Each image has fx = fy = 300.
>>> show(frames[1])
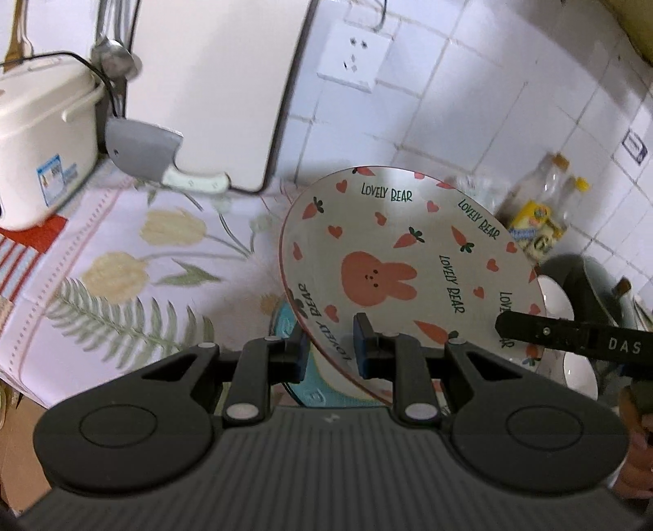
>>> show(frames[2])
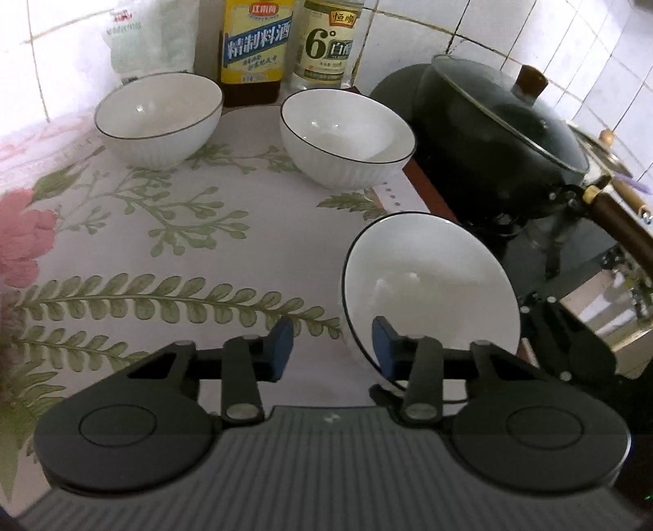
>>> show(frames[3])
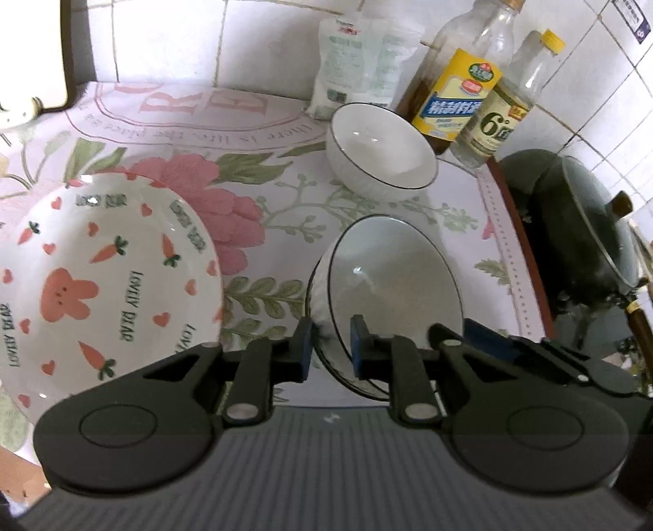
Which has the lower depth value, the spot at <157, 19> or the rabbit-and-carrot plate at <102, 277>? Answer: The rabbit-and-carrot plate at <102, 277>
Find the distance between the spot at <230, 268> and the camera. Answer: ~22.5 cm
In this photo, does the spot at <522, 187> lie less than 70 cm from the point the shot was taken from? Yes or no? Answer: Yes
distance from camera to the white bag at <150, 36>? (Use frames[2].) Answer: ~22.6 cm
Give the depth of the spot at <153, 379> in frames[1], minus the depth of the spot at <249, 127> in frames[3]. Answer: -24.3 cm
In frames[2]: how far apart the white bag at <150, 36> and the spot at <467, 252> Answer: ~37.1 cm
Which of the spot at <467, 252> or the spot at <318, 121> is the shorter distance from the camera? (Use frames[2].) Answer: The spot at <467, 252>
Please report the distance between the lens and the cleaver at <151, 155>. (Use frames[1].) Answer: ~42.4 cm
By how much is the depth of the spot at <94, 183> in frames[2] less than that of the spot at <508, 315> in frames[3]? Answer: 7.8 cm
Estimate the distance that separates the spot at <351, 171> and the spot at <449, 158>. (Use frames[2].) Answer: ~13.4 cm
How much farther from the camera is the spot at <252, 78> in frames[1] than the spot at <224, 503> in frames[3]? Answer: 34.3 cm
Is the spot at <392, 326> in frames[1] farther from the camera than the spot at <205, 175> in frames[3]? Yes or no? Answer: No
